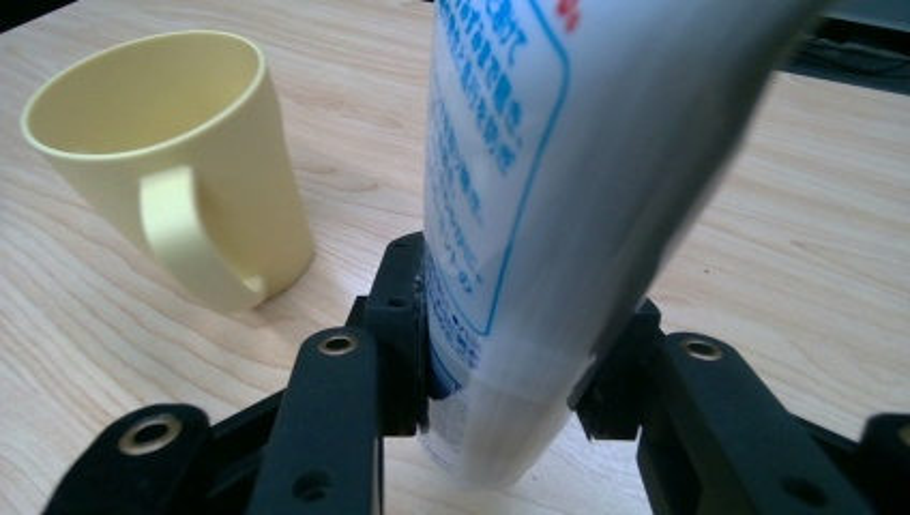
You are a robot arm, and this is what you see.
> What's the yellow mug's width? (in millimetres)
Approx. 80 millimetres.
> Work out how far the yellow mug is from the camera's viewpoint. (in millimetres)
Approx. 216 millimetres.
